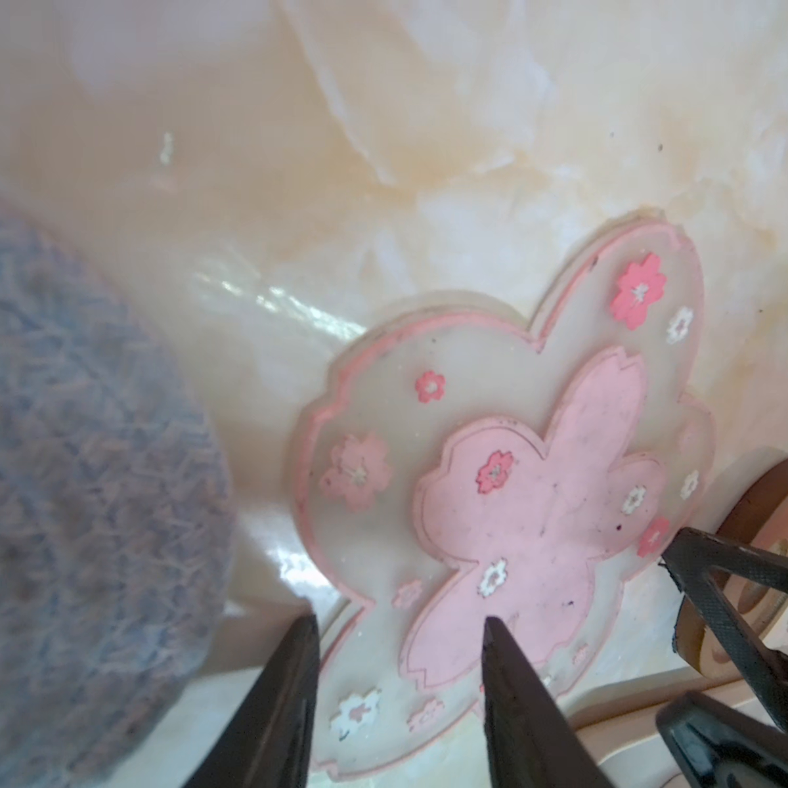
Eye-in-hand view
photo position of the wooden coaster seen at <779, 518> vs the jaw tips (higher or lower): Higher
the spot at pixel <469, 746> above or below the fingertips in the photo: Below
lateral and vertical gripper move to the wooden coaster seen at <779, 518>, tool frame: Right by 16.5 centimetres, then down by 4.6 centimetres
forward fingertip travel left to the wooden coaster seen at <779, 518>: 8.3 centimetres
